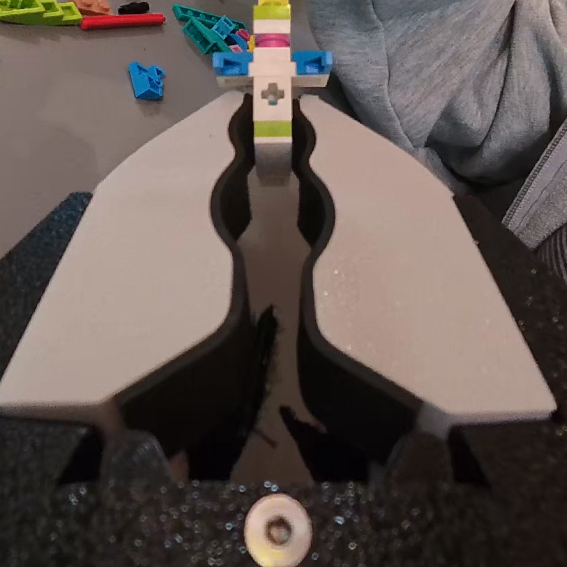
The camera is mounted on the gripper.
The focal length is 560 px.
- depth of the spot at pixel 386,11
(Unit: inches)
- ~9.8 inches
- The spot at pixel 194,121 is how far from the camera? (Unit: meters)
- ~0.108 meters
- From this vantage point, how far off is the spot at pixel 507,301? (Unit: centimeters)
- ~8.0 centimeters
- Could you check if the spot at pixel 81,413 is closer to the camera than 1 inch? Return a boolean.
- false
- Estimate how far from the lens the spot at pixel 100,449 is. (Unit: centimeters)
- ~6.8 centimeters
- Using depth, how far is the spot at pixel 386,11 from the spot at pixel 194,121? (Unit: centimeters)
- ~18.5 centimeters
